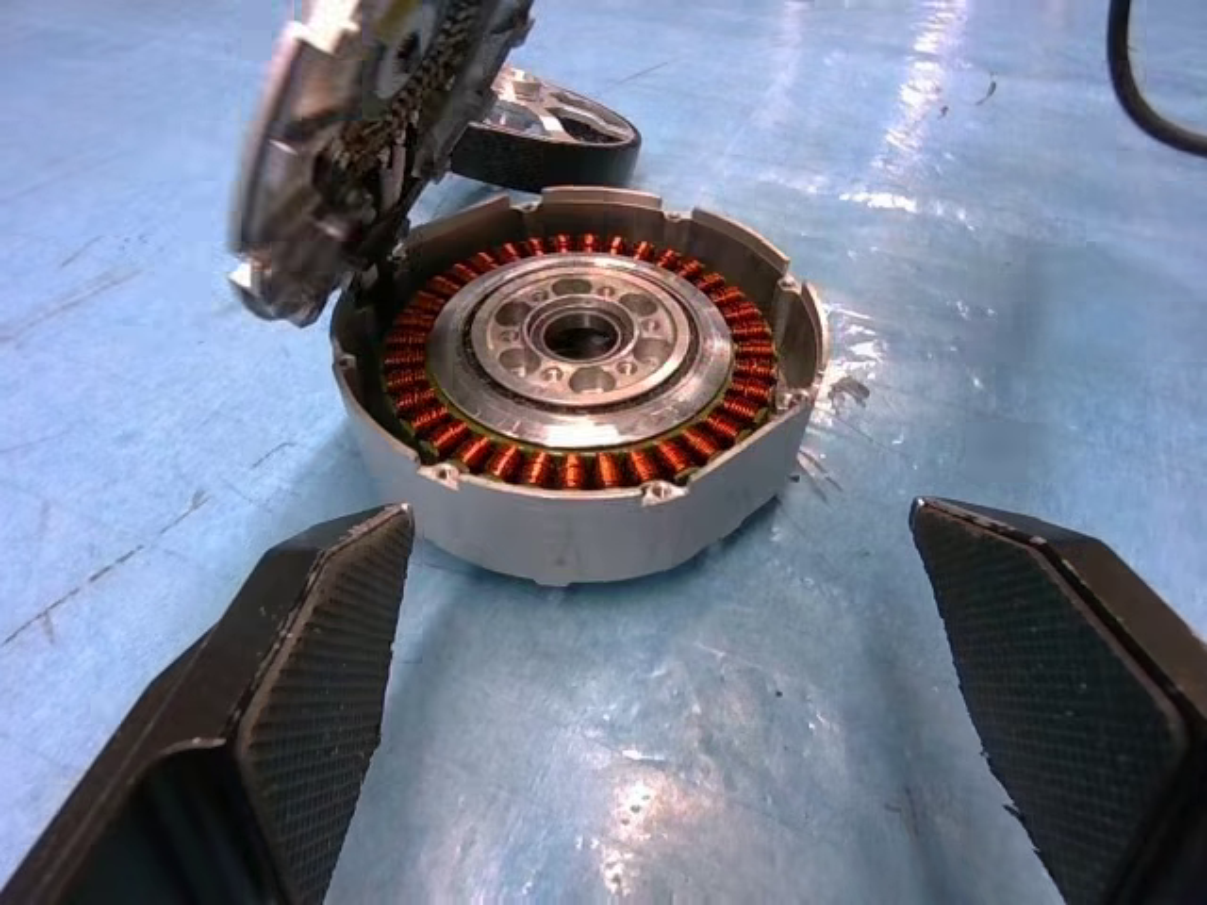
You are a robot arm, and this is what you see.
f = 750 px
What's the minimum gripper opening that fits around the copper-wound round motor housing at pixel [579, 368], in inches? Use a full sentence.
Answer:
To grasp the copper-wound round motor housing at pixel [579, 368], the gripper must open about 3.4 inches.
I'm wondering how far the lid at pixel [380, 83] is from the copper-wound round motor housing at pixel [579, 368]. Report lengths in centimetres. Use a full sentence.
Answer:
Between the copper-wound round motor housing at pixel [579, 368] and the lid at pixel [380, 83], the distance is 5.7 centimetres.
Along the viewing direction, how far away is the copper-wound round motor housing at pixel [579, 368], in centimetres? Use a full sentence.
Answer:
The range from the camera to the copper-wound round motor housing at pixel [579, 368] is 14.0 centimetres.
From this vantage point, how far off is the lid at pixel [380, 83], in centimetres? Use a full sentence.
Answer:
The lid at pixel [380, 83] lies at roughly 10.6 centimetres from the camera.
